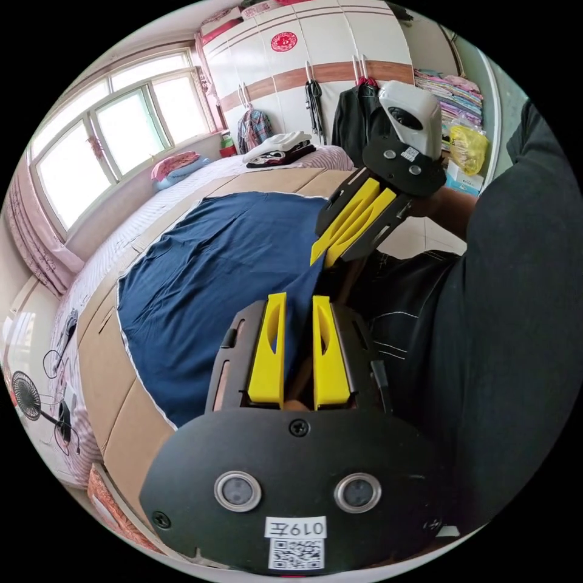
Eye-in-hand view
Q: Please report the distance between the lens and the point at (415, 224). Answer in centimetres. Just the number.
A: 159.8
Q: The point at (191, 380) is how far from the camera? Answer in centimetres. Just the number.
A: 26.3
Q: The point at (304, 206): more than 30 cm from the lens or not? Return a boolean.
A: true
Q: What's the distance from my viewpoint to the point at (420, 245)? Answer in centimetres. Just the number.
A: 142.2
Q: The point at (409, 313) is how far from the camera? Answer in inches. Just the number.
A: 8.5
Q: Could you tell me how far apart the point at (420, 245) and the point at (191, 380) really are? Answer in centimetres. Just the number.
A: 200.0
